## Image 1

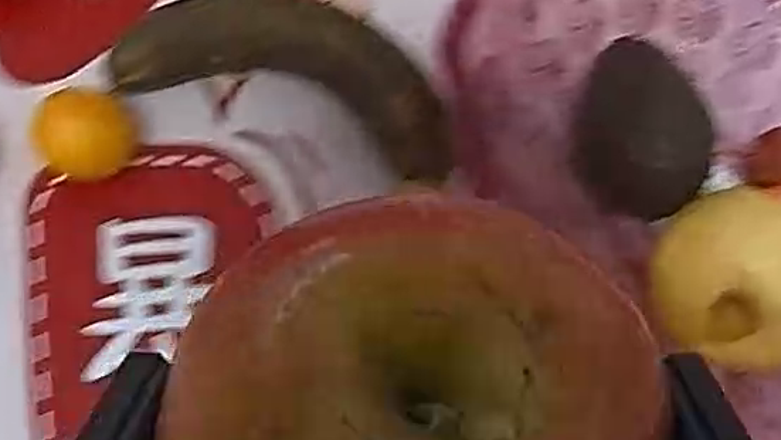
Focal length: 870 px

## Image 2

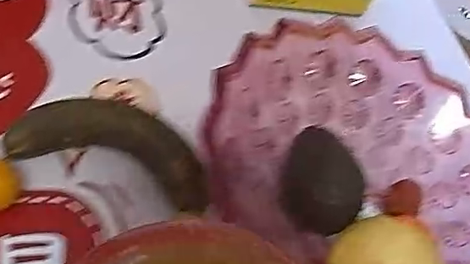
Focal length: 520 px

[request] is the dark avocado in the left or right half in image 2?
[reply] Right
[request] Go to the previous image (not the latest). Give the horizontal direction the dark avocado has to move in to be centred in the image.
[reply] Left
